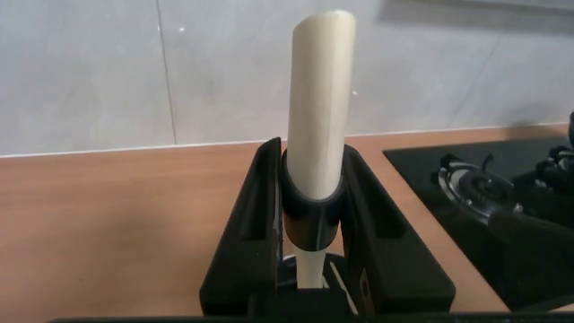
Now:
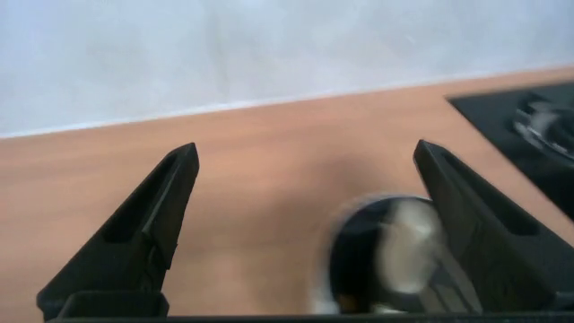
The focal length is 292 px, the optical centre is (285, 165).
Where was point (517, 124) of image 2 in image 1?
[439, 179]
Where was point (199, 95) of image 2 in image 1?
[146, 127]
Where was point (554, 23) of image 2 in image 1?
[467, 95]
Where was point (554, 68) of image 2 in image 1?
[469, 131]
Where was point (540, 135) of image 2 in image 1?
[453, 188]
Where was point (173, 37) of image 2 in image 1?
[124, 70]
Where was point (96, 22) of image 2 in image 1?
[41, 48]
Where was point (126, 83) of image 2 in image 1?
[67, 109]
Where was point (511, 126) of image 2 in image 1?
[435, 181]
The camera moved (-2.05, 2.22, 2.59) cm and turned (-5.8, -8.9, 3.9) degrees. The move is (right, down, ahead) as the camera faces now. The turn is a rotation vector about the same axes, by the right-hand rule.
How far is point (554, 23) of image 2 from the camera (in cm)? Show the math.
Match in image 1: (467, 95)
Lens distortion: too large to triangulate
Estimated depth ≈ 69.2 cm
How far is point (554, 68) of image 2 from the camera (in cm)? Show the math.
Match in image 1: (469, 131)
Lens distortion: too large to triangulate
Estimated depth ≈ 79.2 cm
